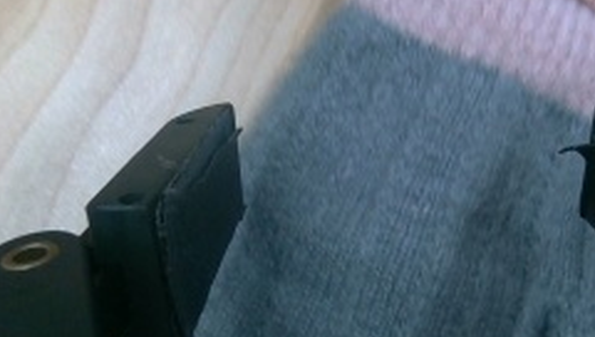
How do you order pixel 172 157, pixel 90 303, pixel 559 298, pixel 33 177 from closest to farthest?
1. pixel 90 303
2. pixel 172 157
3. pixel 559 298
4. pixel 33 177

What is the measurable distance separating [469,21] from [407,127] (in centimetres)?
2.7

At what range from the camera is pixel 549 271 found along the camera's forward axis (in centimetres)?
11.5

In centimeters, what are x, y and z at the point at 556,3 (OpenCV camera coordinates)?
(5.6, -3.6, 10.9)

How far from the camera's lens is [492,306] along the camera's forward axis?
11.4 cm

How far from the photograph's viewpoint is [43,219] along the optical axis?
13.3cm

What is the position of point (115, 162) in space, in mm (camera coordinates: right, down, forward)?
(-43, -2, 137)

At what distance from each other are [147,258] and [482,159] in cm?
7.7

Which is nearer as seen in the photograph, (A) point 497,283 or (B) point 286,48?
(A) point 497,283

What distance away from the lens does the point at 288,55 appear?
14.7 cm

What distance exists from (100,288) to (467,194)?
0.078m

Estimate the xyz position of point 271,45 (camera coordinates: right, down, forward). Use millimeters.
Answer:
(-6, -33, 147)

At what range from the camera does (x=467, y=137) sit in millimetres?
118

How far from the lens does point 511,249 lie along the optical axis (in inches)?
4.57

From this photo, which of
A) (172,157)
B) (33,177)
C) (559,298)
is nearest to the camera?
(172,157)

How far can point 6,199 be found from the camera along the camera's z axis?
135 mm

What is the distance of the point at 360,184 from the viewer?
0.122 m

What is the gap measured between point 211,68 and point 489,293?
0.089 metres

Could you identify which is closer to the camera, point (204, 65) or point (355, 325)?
point (355, 325)

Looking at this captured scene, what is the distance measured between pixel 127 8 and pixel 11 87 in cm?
3.5

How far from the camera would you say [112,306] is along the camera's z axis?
75mm

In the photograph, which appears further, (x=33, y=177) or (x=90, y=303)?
(x=33, y=177)
